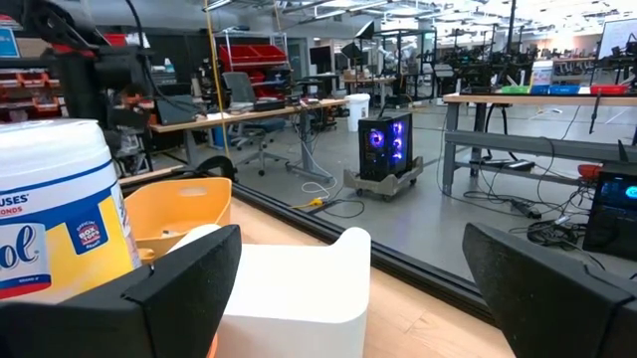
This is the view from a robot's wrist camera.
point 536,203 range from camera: 242 cm
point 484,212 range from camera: 238 cm
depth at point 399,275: 39 cm
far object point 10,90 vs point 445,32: point 445,32
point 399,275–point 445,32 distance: 505 cm
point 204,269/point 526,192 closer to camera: point 204,269
